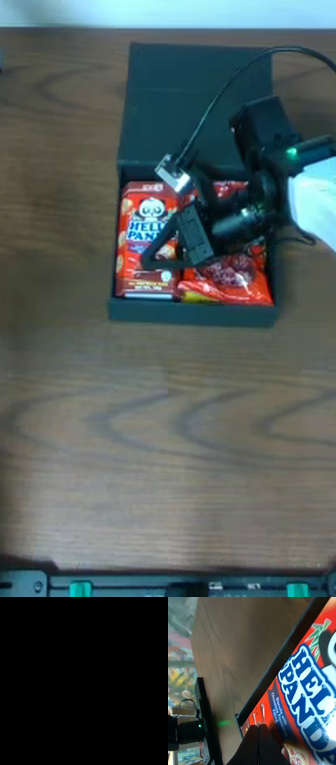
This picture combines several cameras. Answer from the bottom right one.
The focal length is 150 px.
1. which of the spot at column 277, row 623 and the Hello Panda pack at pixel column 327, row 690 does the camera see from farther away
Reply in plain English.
Of the spot at column 277, row 623 and the Hello Panda pack at pixel column 327, row 690, the one with the larger depth is the spot at column 277, row 623.
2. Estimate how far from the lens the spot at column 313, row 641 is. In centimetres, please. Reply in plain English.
The spot at column 313, row 641 is at a depth of 6.8 centimetres.
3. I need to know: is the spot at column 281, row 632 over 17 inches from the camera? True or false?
False.
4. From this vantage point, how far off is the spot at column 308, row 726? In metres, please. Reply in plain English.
The camera is separated from the spot at column 308, row 726 by 0.067 metres.
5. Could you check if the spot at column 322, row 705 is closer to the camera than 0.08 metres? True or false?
True.
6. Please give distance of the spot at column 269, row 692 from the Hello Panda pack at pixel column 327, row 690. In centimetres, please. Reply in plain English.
From the spot at column 269, row 692 to the Hello Panda pack at pixel column 327, row 690 it is 4.1 centimetres.
